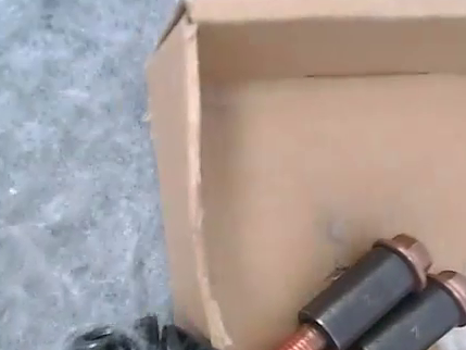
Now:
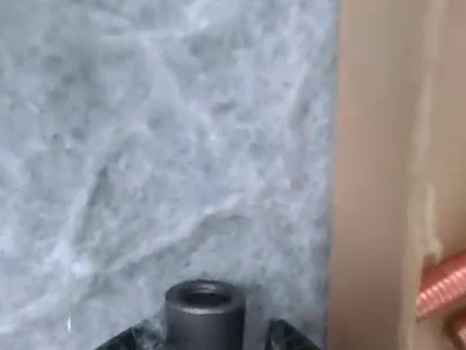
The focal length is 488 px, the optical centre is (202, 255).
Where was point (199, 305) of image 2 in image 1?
out of view
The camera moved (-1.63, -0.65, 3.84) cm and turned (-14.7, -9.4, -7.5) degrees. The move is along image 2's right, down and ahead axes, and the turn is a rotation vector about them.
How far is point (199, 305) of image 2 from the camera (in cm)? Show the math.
Same point in image 1: out of view, so can't triangulate
Depth ~ 11.2 cm
